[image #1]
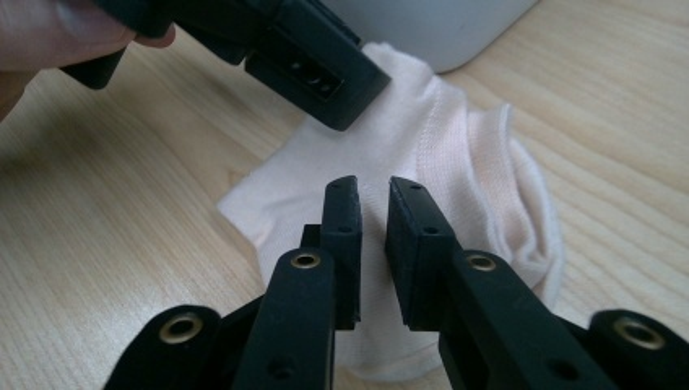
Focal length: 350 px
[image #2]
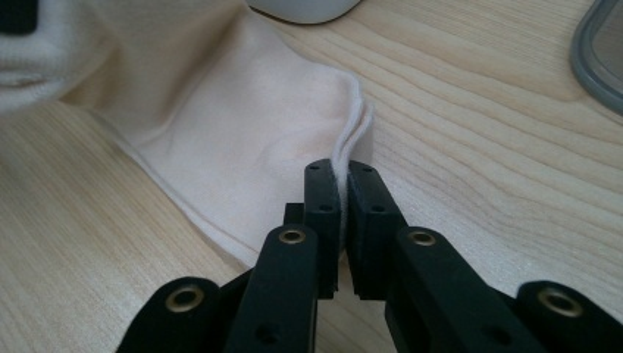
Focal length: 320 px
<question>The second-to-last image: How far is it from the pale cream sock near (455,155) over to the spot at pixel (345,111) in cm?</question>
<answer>~3.6 cm</answer>
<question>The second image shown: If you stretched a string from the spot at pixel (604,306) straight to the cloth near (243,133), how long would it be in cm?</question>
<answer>~13.2 cm</answer>
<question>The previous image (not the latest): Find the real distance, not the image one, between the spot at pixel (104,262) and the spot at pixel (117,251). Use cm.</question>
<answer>~0.5 cm</answer>
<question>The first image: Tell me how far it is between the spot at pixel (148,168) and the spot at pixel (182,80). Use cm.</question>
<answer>~5.0 cm</answer>
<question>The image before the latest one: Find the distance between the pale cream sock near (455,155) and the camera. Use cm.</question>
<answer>~10.7 cm</answer>
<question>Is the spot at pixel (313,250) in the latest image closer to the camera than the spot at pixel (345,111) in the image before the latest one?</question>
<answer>Yes</answer>
